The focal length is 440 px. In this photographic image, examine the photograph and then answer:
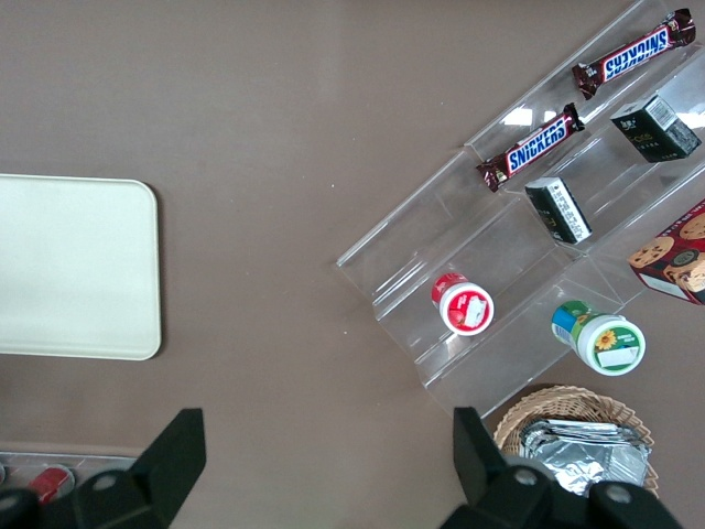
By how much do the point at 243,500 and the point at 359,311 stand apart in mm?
345

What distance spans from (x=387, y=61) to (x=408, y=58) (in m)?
0.027

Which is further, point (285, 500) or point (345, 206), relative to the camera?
point (285, 500)

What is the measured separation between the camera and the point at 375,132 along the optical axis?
0.574m

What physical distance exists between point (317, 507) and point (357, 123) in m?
0.563

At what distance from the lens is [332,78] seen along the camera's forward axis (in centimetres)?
56.4

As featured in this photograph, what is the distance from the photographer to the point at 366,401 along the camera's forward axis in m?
0.632

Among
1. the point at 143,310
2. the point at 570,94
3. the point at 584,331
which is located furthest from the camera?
the point at 143,310

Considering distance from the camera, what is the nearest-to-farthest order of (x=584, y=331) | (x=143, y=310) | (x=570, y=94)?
(x=584, y=331) < (x=570, y=94) < (x=143, y=310)

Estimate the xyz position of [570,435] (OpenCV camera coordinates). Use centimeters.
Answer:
(28.0, 23.2, 58.4)

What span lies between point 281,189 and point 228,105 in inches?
4.99

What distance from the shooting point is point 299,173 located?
58.5 cm

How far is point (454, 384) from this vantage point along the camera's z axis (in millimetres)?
532

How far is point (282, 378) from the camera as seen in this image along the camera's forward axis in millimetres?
631

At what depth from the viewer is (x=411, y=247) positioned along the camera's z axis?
59.4 centimetres

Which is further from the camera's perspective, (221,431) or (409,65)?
(221,431)

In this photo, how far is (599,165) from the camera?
57.1 cm

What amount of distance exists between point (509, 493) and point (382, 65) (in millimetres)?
554

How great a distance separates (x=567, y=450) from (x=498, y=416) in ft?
0.316

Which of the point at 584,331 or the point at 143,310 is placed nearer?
the point at 584,331

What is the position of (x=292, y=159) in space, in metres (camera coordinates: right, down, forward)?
(-0.089, -0.136, 0.582)

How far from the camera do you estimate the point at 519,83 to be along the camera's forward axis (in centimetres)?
56.1

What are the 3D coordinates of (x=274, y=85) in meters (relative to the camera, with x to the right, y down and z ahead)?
(-0.109, -0.228, 0.568)
